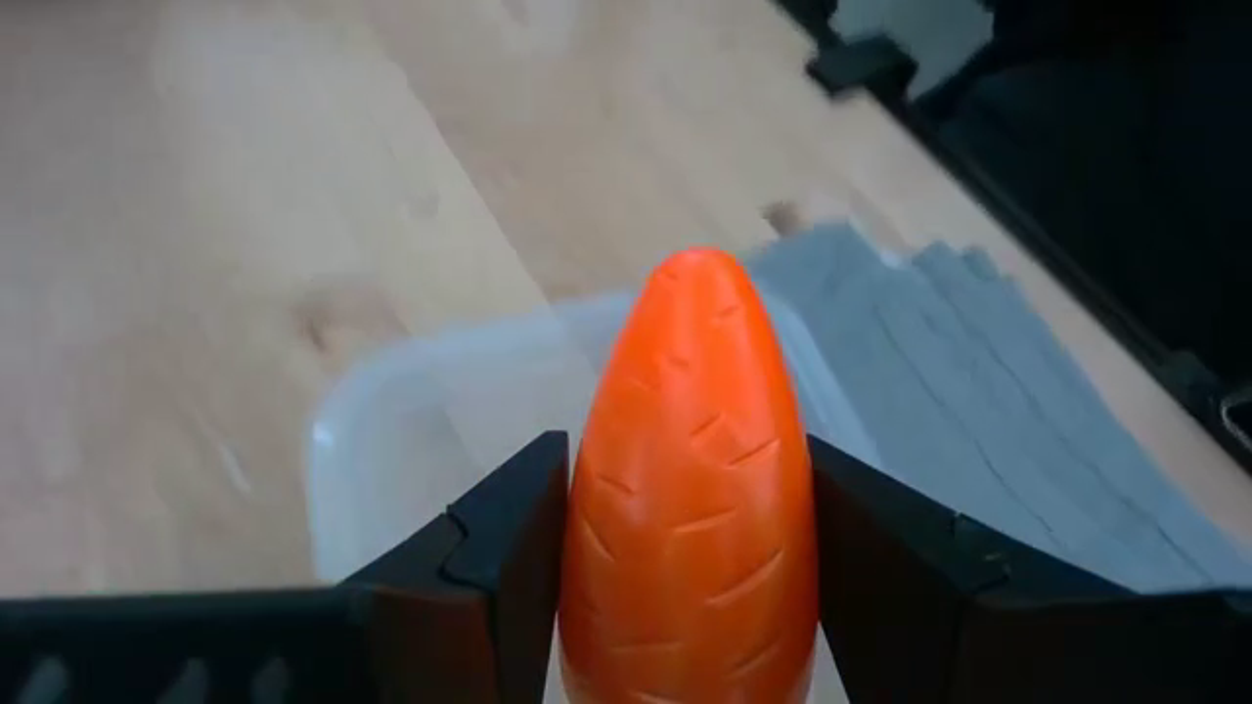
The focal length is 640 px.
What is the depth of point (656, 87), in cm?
27.9
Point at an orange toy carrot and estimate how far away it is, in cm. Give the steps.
Pixel: (687, 470)
Edges: (574, 476), (812, 476)
Apparent span = 812 - 574 = 238 px
Real span ~ 3.4 cm
Depth = focal length * real span / apparent span = 640 * 3.4 / 238 = 9.1 cm
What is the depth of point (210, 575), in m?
0.167
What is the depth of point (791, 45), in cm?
30.5
